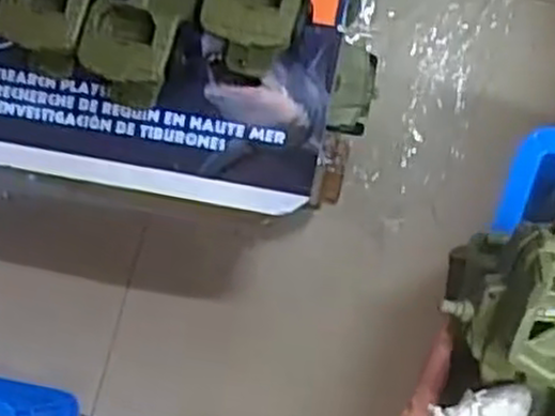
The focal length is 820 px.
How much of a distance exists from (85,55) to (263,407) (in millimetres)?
454

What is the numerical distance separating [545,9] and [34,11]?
53.1 centimetres

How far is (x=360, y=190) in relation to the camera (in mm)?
915

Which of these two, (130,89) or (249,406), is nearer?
(130,89)

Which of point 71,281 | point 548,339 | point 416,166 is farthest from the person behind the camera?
point 71,281

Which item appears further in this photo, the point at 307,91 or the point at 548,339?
the point at 307,91

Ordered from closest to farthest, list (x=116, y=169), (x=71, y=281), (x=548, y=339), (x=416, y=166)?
1. (x=548, y=339)
2. (x=116, y=169)
3. (x=416, y=166)
4. (x=71, y=281)

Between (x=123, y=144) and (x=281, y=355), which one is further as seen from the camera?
(x=281, y=355)

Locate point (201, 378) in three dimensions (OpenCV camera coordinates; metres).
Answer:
(-0.089, 0.202, 0.977)

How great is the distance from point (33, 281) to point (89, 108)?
0.323m

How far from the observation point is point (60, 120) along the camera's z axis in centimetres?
80.5

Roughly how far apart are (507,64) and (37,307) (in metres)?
0.629

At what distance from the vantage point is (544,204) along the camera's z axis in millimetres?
657

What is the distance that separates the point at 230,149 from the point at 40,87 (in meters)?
0.190

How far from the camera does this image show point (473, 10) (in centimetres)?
92.5

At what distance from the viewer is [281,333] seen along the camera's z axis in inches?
37.55

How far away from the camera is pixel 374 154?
92.2 cm

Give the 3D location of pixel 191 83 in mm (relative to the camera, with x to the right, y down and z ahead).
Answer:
(-75, -111, 775)

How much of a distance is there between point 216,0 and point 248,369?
44.3cm

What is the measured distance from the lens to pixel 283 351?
37.55 inches

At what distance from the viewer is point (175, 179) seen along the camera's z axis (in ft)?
2.527

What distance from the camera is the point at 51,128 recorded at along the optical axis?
0.813 metres

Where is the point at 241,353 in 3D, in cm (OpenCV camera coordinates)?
(-4.2, 17.1, 96.3)
